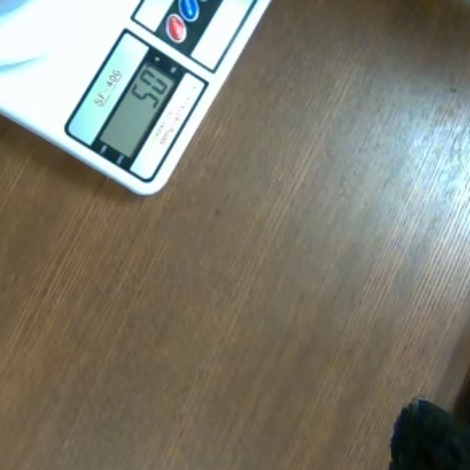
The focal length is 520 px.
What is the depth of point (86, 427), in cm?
29.2
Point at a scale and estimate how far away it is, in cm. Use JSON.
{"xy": [102, 63], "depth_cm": 28.4}
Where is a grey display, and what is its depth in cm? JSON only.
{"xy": [148, 90], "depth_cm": 28.9}
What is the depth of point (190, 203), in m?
0.305
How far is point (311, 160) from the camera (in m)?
0.313
